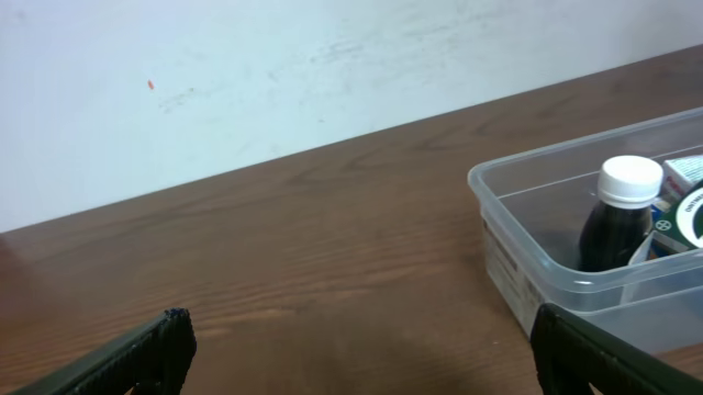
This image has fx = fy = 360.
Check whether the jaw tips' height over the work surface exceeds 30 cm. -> No.
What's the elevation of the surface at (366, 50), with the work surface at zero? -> Roughly 13.7 cm.
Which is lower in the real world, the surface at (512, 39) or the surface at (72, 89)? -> The surface at (512, 39).
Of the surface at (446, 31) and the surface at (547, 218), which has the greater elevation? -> The surface at (446, 31).
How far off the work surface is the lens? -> Roughly 25.0 cm.
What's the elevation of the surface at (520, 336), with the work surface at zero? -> Roughly 0.0 cm.
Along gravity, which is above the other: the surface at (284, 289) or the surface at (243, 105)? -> The surface at (243, 105).
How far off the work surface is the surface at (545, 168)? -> Roughly 8.1 cm.
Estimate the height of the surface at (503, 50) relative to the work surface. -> Roughly 8.4 cm.
